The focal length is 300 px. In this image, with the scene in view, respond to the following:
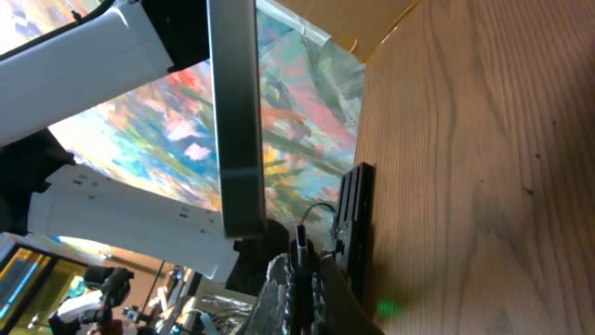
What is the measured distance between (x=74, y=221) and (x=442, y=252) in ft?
1.157

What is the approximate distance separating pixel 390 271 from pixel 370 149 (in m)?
0.230

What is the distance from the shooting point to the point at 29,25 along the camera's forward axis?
94.4 centimetres

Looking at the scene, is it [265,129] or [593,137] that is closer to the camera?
[593,137]

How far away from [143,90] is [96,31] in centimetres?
95.6

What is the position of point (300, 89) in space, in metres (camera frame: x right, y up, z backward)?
(0.018, 0.226, -0.894)

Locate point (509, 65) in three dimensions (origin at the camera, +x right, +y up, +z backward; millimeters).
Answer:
(230, 107, -319)

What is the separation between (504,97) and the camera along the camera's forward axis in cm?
30.8

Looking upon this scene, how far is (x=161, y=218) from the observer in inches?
12.07

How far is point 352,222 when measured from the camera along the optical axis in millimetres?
423

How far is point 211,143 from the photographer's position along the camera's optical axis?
124.0 cm

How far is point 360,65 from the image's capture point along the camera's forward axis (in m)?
0.777

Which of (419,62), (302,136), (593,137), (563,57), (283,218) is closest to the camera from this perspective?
(593,137)

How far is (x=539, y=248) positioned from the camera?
0.220 metres

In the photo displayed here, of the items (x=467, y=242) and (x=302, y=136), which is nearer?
(x=467, y=242)

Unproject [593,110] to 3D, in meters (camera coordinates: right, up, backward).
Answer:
(0.227, 0.042, -0.227)

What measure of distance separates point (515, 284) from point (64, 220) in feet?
1.257

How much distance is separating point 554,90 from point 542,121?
0.030 m

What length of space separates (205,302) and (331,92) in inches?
41.80

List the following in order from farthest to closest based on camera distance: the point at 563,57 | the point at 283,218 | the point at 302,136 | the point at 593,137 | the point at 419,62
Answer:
the point at 283,218
the point at 302,136
the point at 419,62
the point at 563,57
the point at 593,137

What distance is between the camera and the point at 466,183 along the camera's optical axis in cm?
30.7

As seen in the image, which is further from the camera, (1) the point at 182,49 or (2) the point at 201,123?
(2) the point at 201,123

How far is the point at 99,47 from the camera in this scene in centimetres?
21.7
